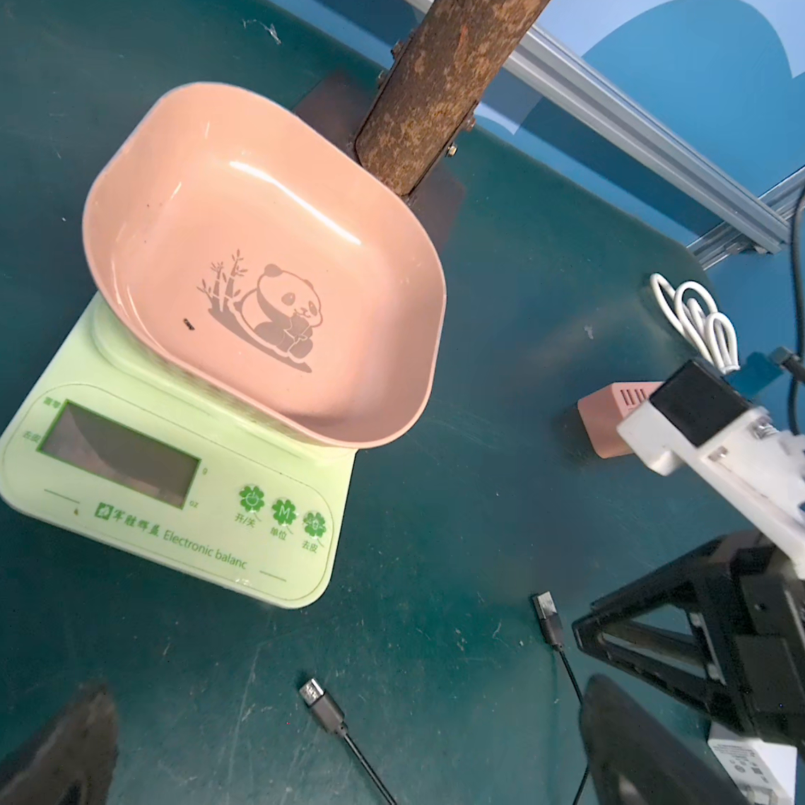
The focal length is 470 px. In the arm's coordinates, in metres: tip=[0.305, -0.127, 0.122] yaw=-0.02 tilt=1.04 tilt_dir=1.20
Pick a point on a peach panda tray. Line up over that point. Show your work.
Peach panda tray: pixel (266, 267)
Going straight down, the gripper lands at: (204, 682)
Offset right in the image ≈ -0.003 m
Offset up in the image ≈ 0.160 m
Image right, in the arm's axes = (cos(yaw), sin(yaw)) = (cos(-0.02), sin(-0.02)) = (1.000, -0.020)
Image up, in the arm's axes = (-sin(yaw), cos(yaw)) = (0.020, 1.000)
Move = offset right · image right + offset up · image up = -0.003 · (1.000, -0.020) + 0.160 · (0.020, 1.000) = (0.000, 0.160) m
New position = tip + move = (0.305, -0.127) + (0.000, 0.160) = (0.305, 0.033) m
Length of the move = √(0.000² + 0.160²) = 0.160 m
Lined up before moving (within 0.02 m)? 0.160 ≥ 0.02, so no
